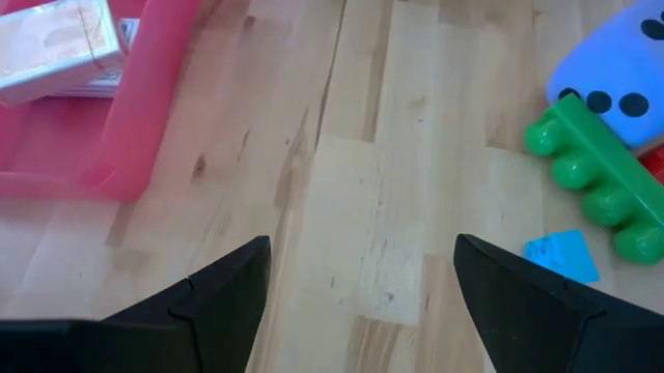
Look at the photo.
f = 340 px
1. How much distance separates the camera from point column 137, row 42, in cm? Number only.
21.1
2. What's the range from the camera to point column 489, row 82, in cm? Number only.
28.7
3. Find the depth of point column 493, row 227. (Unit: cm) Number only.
24.3
